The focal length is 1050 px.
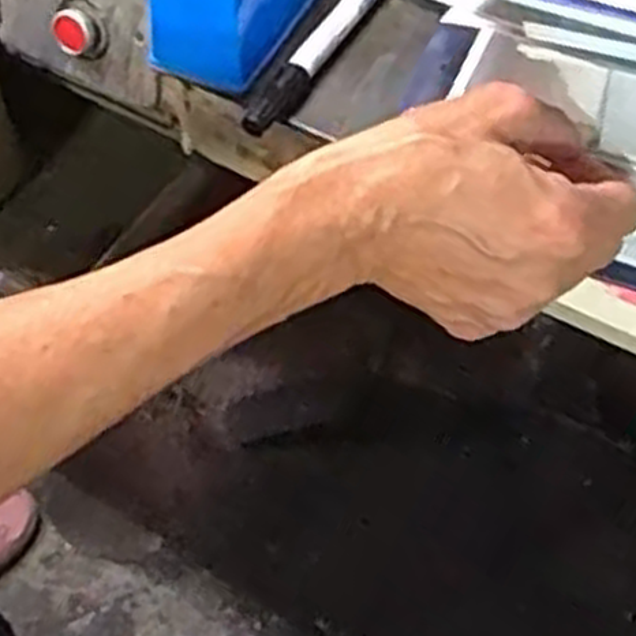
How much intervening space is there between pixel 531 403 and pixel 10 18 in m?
0.925

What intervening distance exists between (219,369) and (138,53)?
0.844m

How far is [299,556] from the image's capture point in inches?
53.53

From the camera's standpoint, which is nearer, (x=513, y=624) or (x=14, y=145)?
(x=513, y=624)

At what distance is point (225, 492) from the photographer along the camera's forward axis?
139.7 centimetres

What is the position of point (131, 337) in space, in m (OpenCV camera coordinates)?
(-0.066, 0.007, 0.374)

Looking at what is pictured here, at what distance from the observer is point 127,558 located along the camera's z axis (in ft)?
4.447

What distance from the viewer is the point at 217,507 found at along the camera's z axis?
1.388 m

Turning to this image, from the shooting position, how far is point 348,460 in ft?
4.661

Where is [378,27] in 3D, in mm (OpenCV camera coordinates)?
(34, -162, 581)

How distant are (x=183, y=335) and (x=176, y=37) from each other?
0.220 m

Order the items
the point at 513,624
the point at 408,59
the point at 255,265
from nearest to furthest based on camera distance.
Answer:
the point at 255,265 < the point at 408,59 < the point at 513,624

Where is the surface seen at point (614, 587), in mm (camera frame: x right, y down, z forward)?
(370, 335, 1326)

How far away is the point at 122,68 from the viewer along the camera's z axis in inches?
26.57

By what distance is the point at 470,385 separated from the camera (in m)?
1.439

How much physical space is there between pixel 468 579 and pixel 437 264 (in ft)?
3.353

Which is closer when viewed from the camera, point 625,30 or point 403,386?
point 625,30

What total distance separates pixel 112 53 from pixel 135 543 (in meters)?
0.835

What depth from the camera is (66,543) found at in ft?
4.481

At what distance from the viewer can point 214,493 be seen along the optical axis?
4.578ft

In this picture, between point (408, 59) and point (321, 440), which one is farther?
point (321, 440)

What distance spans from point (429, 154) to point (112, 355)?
13.6cm

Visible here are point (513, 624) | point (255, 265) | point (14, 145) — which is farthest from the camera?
point (14, 145)
